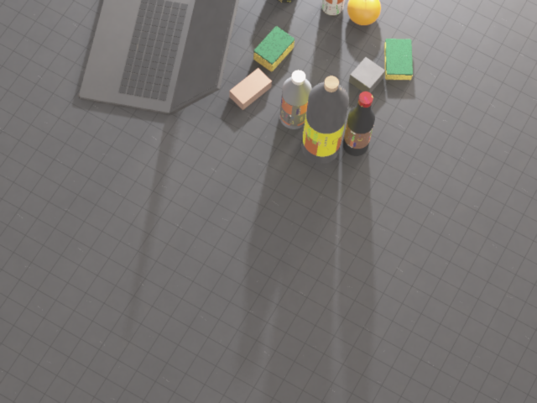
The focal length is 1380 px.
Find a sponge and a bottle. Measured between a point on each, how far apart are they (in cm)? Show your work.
Sponge: at (273, 49), depth: about 323.9 cm
Bottle: at (359, 126), depth: about 304.9 cm
Offset in the image plane: about 26.8 cm
Depth offset = 323.9 - 304.9 = 19.0 cm
Distance = sqrt(offset in the image plane^2 + depth offset^2) = sqrt(26.8^2 + 19.0^2) = 32.9 cm
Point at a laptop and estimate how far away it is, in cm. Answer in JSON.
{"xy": [158, 53], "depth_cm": 325.4}
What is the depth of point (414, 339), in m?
3.012
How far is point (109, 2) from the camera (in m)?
3.305
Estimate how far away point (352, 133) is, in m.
3.088
